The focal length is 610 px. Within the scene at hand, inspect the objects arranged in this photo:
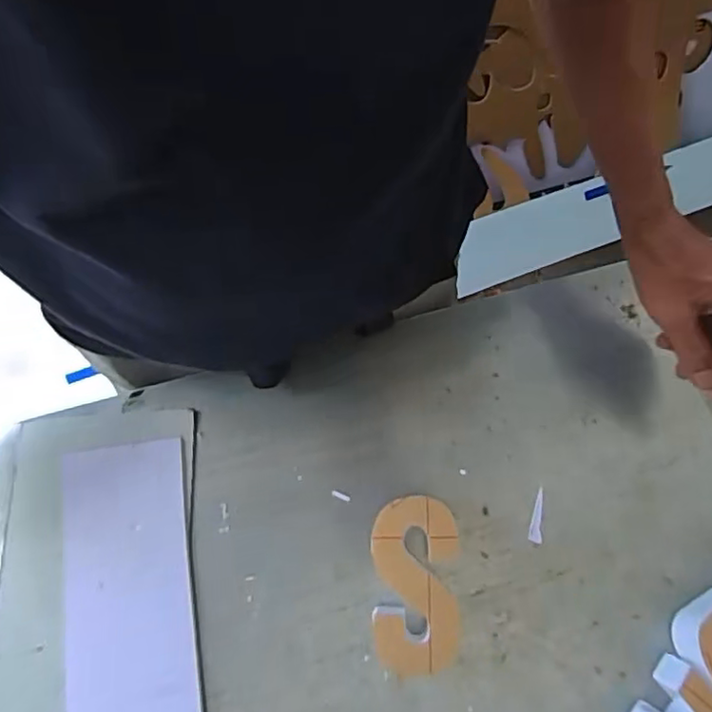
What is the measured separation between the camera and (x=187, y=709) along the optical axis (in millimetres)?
455

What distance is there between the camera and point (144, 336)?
36.2 centimetres

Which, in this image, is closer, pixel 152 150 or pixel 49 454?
pixel 152 150

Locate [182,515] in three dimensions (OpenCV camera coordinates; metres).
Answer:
(-0.132, 0.121, 0.495)

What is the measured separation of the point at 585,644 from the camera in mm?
460

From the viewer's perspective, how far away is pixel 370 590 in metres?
0.474

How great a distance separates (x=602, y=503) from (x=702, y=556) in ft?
0.281

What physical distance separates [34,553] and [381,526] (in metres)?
0.266

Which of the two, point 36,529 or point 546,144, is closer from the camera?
point 36,529

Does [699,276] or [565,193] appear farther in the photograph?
[565,193]

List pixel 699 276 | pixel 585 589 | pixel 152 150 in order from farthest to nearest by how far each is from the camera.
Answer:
pixel 585 589 > pixel 699 276 > pixel 152 150

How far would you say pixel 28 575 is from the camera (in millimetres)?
492

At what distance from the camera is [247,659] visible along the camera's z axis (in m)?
0.470

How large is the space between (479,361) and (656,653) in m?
0.251

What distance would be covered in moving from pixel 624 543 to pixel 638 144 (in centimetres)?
29.9

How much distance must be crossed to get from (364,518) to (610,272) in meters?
0.301

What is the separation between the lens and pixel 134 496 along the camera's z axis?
1.631ft

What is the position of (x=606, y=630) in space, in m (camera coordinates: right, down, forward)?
(0.188, 0.203, 0.461)

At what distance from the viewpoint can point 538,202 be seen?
1.335m

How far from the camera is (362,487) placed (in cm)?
49.7

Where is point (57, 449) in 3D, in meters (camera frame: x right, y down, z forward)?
(-0.236, 0.072, 0.514)

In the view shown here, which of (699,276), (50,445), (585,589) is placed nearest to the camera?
(699,276)

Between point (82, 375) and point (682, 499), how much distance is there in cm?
113.2
